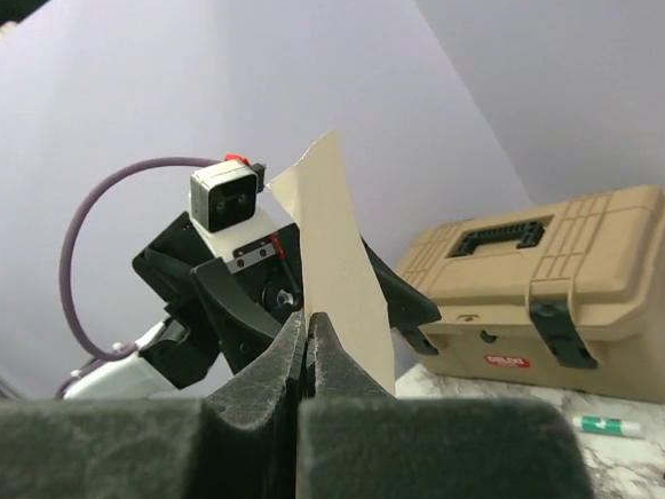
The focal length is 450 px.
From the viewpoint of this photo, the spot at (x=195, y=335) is sixteen inches away.
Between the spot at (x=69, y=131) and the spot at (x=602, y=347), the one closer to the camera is the spot at (x=602, y=347).
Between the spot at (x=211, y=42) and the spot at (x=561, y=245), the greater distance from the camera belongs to the spot at (x=211, y=42).
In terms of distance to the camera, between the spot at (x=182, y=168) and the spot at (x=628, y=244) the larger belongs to the spot at (x=182, y=168).
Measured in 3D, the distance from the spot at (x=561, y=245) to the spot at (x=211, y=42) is twenty-six inches.
